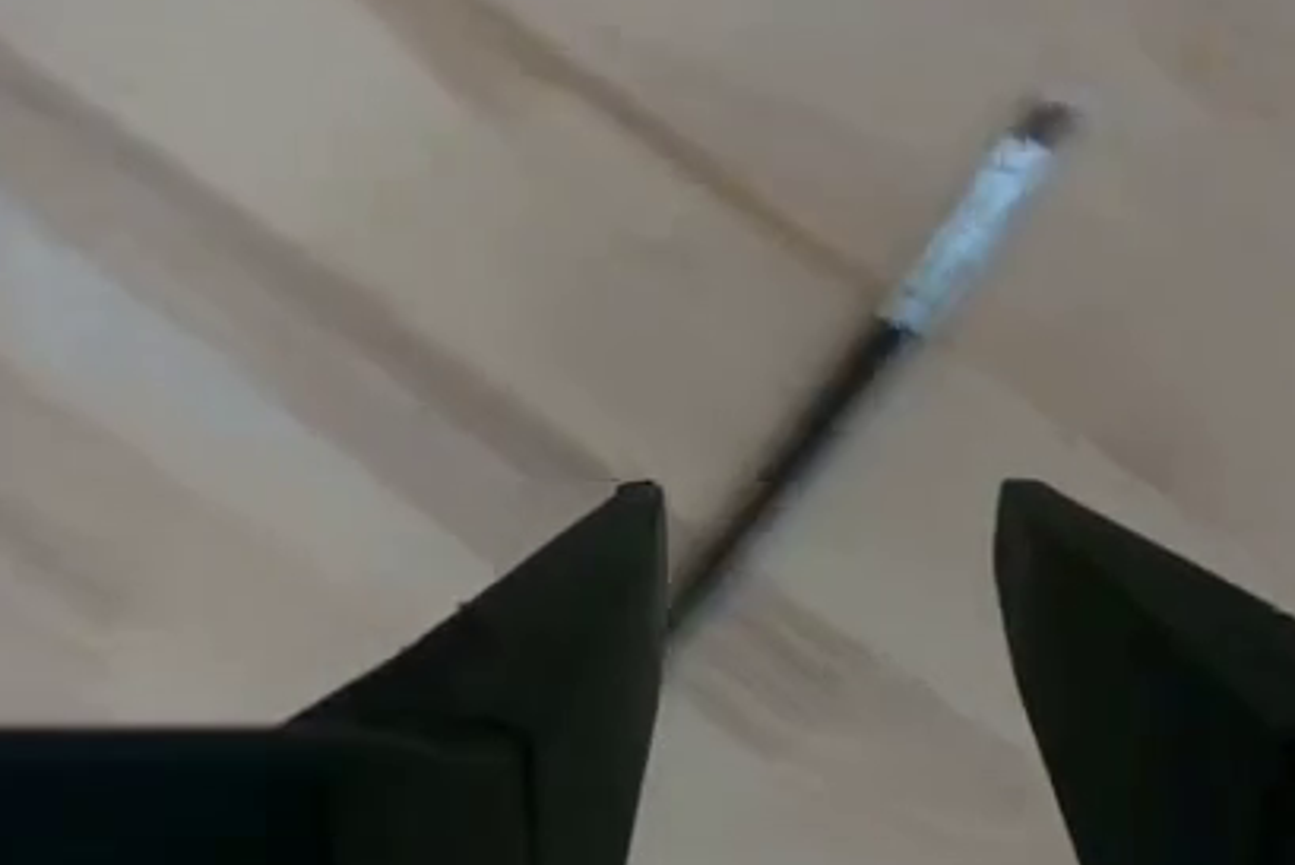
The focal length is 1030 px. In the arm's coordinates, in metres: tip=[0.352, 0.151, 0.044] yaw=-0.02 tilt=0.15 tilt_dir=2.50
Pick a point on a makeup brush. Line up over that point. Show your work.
Makeup brush: at (881, 359)
Going straight down, the gripper lands at: (835, 389)
Gap right in the image ≈ 0.007 m
Gap up in the image ≈ 0.004 m
Image right, in the arm's axes = (cos(yaw), sin(yaw)) = (cos(-0.02), sin(-0.02)) = (1.000, -0.020)
Image up, in the arm's axes = (-sin(yaw), cos(yaw)) = (0.020, 1.000)
Move = gap right · image right + gap up · image up = 0.007 · (1.000, -0.020) + 0.004 · (0.020, 1.000) = (0.007, 0.004) m
New position = tip + move = (0.352, 0.151) + (0.007, 0.004) = (0.359, 0.155) m
Length of the move = √(0.007² + 0.004²) = 0.008 m
Lined up before moving (within 0.02 m)? 0.008 < 0.02, so yes
